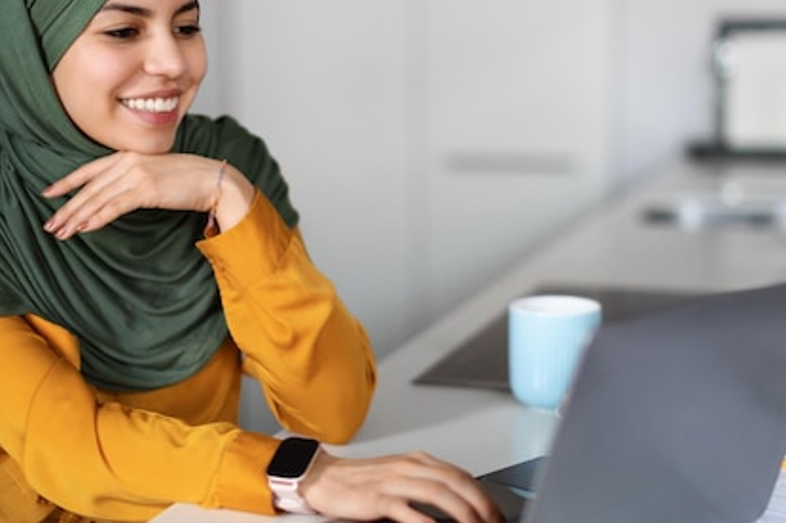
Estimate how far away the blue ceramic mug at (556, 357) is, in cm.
164.4
